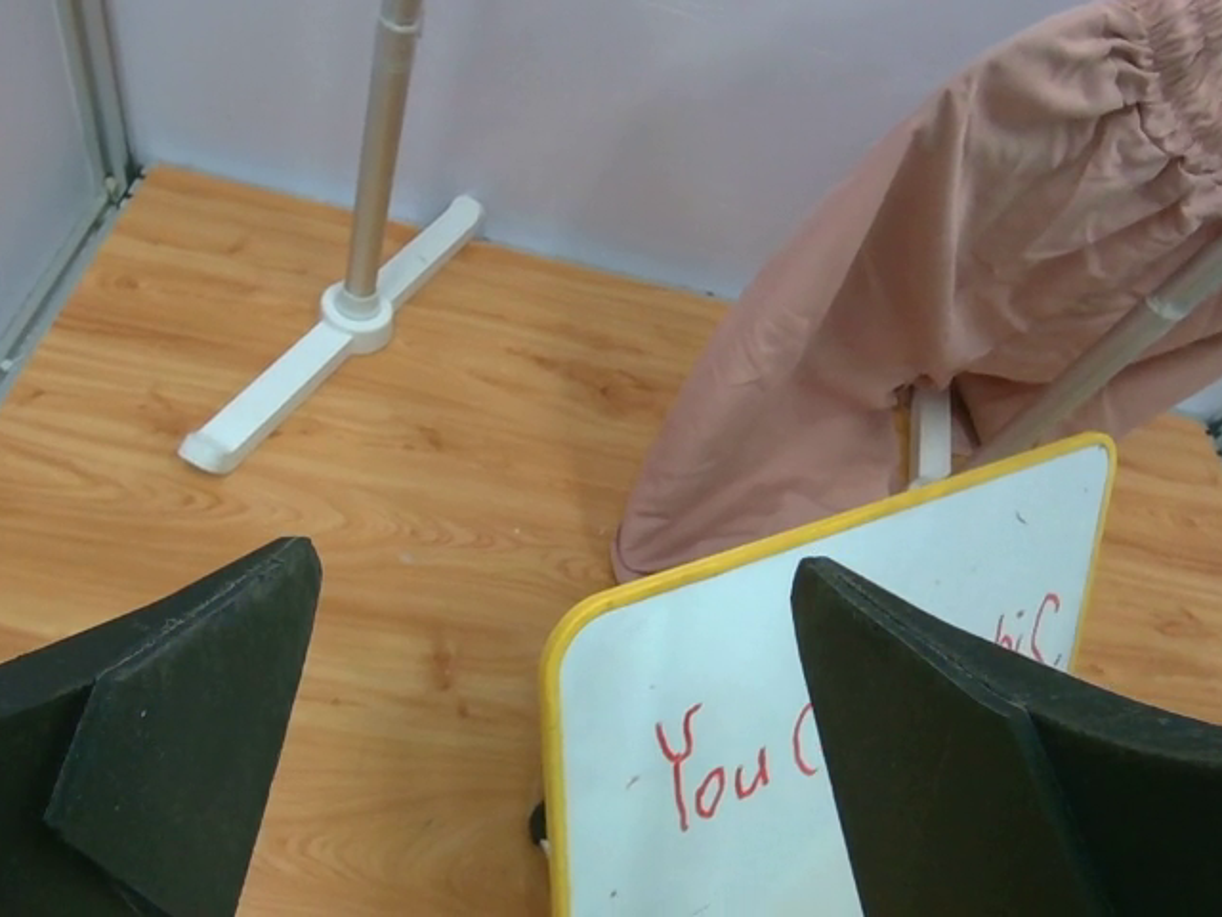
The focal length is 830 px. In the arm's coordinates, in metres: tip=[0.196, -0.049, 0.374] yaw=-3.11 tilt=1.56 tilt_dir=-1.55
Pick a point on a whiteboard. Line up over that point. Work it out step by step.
Whiteboard: pixel (690, 791)
Going straight down, the gripper lands: below the picture
Offset right in the picture ≈ 0.108 m
Offset up in the picture ≈ 0.030 m
Picture right, in the arm's axes = (cos(yaw), sin(yaw)) = (cos(-3.11), sin(-3.11)) = (-1.000, -0.032)
Picture up, in the arm's axes = (-sin(yaw), cos(yaw)) = (0.032, -1.000)
Move = offset right · picture right + offset up · picture up = 0.108 · (-1.000, -0.032) + 0.030 · (0.032, -1.000) = (-0.107, -0.033) m
Target = tip + move = (0.196, -0.049) + (-0.107, -0.033) = (0.089, -0.082) m
Length of the move = √((-0.107)² + (-0.033)²) = 0.112 m
Already lined up (within 0.02 m)? 0.112 ≥ 0.02, so no
